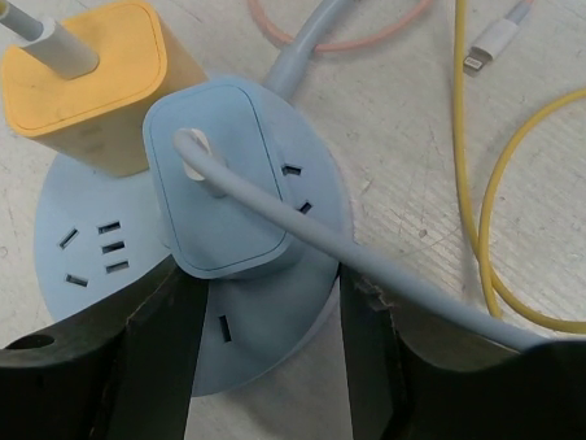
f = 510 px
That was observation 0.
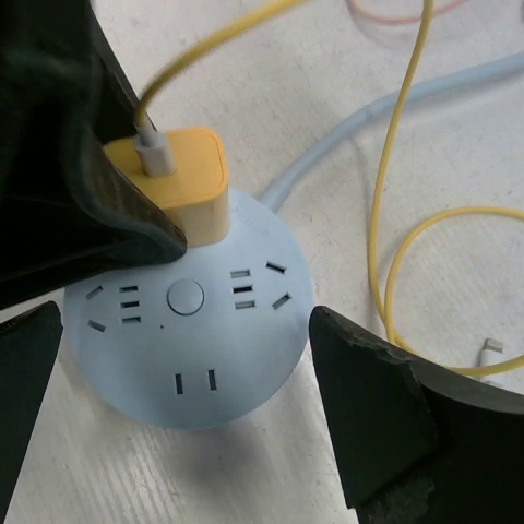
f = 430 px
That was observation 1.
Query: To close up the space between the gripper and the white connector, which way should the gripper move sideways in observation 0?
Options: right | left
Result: right
